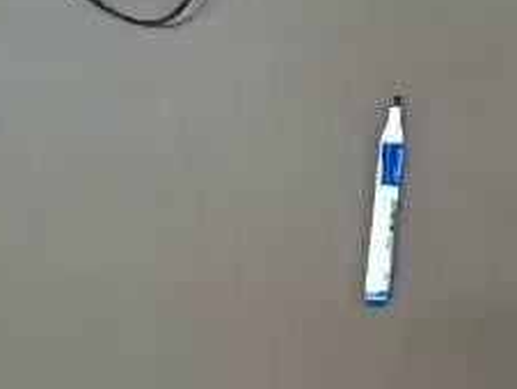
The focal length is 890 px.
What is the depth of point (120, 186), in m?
0.596
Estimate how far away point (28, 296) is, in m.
0.606
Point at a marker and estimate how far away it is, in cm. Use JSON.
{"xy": [385, 202], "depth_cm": 57.7}
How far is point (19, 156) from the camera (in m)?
0.598
